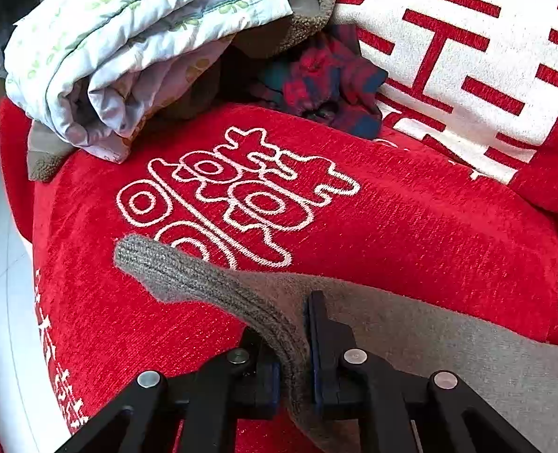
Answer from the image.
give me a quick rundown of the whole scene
A black gripper is pinching a piece of grey cloth above a bright red cover with white outlined characters on it. A bunched pale patterned fabric sits at the top left, with some darker cloth beside it. A white fabric with a red geometric pattern is at the top right.
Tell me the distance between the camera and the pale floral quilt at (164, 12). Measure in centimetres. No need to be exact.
about 20 centimetres
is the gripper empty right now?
No, it has a piece of grey cloth between its fingers.
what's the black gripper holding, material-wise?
Soft grey woven or knit fabric
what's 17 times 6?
17 times 6 is 102.
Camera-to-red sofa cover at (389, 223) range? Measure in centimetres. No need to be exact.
about 21 centimetres
